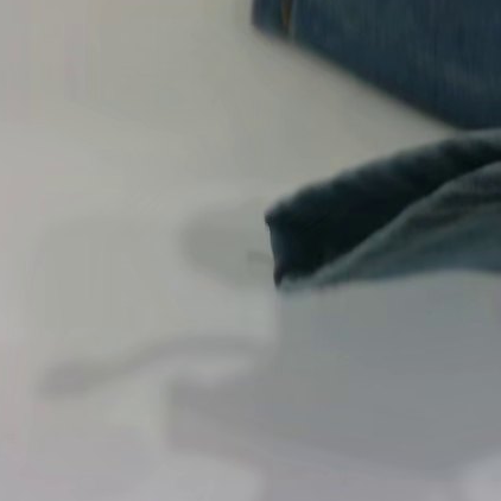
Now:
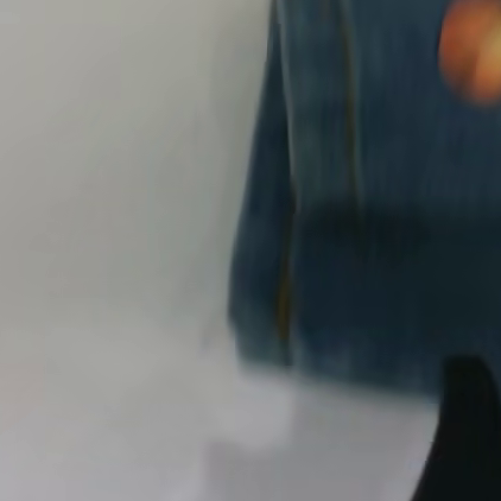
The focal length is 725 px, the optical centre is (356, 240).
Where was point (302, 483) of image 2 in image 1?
[362, 134]
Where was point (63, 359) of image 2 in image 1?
[211, 29]
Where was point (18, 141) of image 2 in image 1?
out of view
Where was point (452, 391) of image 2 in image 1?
on the gripper
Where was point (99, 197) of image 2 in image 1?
out of view
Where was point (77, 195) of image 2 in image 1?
out of view
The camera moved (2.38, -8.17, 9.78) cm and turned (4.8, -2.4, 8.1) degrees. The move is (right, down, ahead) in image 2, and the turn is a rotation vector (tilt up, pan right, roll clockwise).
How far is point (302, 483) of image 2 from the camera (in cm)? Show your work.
Match in image 1: (362, 134)
Lens distortion: small
Corrected for the turn = (362, 134) rotated by (-4.8, 2.4, -8.1) degrees = (382, 193)
Shift in y = 193 − 483 = -290 px
Pixels from centre = 193 − 240 = -47 px
Depth = (focal length × move down − pixels from centre × move ahead) / shift = (725 × (-8.17) − (-47) × 9.78) / (-290) = (-5923.25 − (-459.66)) / (-290) = -5463.59 / (-290) = 18.8 cm
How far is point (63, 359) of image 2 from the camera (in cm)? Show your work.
Match in image 1: (211, 29)
Lens distortion: small
Corrected for the turn = (211, 29) rotated by (-4.8, 2.4, -8.1) degrees = (222, 114)
Shift in y = 114 − 359 = -245 px
Pixels from centre = 114 − 240 = -126 px
Depth = (focal length × move down − pixels from centre × move ahead) / shift = (725 × (-8.17) − (-126) × 9.78) / (-245) = (-5923.25 − (-1232.28)) / (-245) = -4690.97 / (-245) = 19.1 cm
